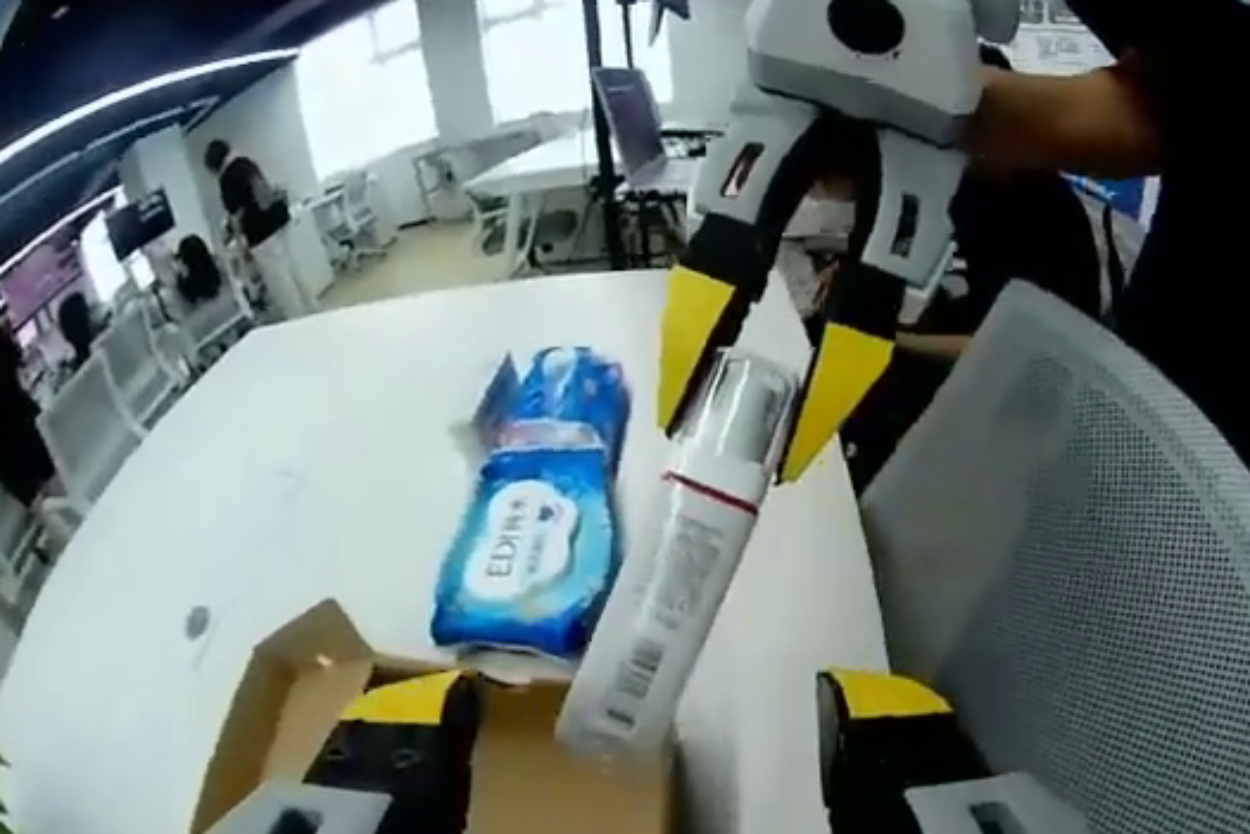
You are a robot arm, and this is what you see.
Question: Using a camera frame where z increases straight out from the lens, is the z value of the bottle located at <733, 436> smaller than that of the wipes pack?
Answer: Yes.

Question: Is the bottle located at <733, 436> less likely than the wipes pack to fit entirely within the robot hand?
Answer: No.

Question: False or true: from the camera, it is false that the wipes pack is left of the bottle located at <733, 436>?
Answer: False.

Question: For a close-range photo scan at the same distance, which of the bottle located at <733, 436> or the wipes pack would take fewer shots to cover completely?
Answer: The bottle.

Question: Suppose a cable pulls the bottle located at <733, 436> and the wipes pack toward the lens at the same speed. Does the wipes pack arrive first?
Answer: No.

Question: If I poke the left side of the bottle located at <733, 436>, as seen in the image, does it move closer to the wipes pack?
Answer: No.

